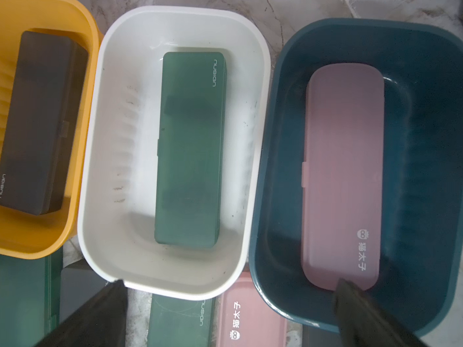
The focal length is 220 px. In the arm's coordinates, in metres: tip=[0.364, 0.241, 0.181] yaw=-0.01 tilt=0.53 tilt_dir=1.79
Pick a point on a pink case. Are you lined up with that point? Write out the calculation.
Pink case: at (342, 166)
Going straight down, the gripper lands at: (247, 237)
Error right in the picture ≈ 0.092 m
Error up in the picture ≈ 0.059 m
Picture right, in the arm's axes = (cos(yaw), sin(yaw)) = (cos(-0.01), sin(-0.01)) = (1.000, -0.010)
Picture up, in the arm's axes = (-sin(yaw), cos(yaw)) = (0.010, 1.000)
Move = error right · picture right + error up · picture up = 0.092 · (1.000, -0.010) + 0.059 · (0.010, 1.000) = (0.093, 0.058) m
New position = tip + move = (0.364, 0.241) + (0.093, 0.058) = (0.457, 0.299) m
Distance to move = √(0.093² + 0.058²) = 0.110 m
Lined up (within 0.02 m)? 0.110 ≥ 0.02, so no
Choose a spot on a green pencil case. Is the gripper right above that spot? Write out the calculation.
Green pencil case: at (193, 72)
Going straight down, the gripper lands at: (247, 237)
Error right in the picture ≈ -0.060 m
Error up in the picture ≈ 0.152 m
Picture right, in the arm's axes = (cos(yaw), sin(yaw)) = (cos(-0.01), sin(-0.01)) = (1.000, -0.010)
Picture up, in the arm's axes = (-sin(yaw), cos(yaw)) = (0.010, 1.000)
Move = error right · picture right + error up · picture up = -0.060 · (1.000, -0.010) + 0.152 · (0.010, 1.000) = (-0.058, 0.153) m
New position = tip + move = (0.364, 0.241) + (-0.058, 0.153) = (0.306, 0.394) m
Distance to move = √((-0.058)² + 0.153²) = 0.164 m
Lined up (within 0.02 m)? 0.164 ≥ 0.02, so no
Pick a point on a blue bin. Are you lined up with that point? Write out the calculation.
Blue bin: at (425, 63)
Going straight down, the gripper lands at: (247, 237)
Error right in the picture ≈ 0.160 m
Error up in the picture ≈ 0.147 m
Picture right, in the arm's axes = (cos(yaw), sin(yaw)) = (cos(-0.01), sin(-0.01)) = (1.000, -0.010)
Picture up, in the arm's axes = (-sin(yaw), cos(yaw)) = (0.010, 1.000)
Move = error right · picture right + error up · picture up = 0.160 · (1.000, -0.010) + 0.147 · (0.010, 1.000) = (0.161, 0.145) m
New position = tip + move = (0.364, 0.241) + (0.161, 0.145) = (0.525, 0.386) m
Distance to move = √(0.161² + 0.145²) = 0.217 m
Lined up (within 0.02 m)? 0.217 ≥ 0.02, so no
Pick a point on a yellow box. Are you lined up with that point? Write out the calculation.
Yellow box: at (3, 12)
Going straight down, the gripper lands at: (247, 237)
Error right in the picture ≈ -0.267 m
Error up in the picture ≈ 0.213 m
Picture right, in the arm's axes = (cos(yaw), sin(yaw)) = (cos(-0.01), sin(-0.01)) = (1.000, -0.010)
Picture up, in the arm's axes = (-sin(yaw), cos(yaw)) = (0.010, 1.000)
Move = error right · picture right + error up · picture up = -0.267 · (1.000, -0.010) + 0.213 · (0.010, 1.000) = (-0.265, 0.216) m
New position = tip + move = (0.364, 0.241) + (-0.265, 0.216) = (0.099, 0.457) m
Distance to move = √((-0.265)² + 0.216²) = 0.342 m
Lined up (within 0.02 m)? 0.342 ≥ 0.02, so no
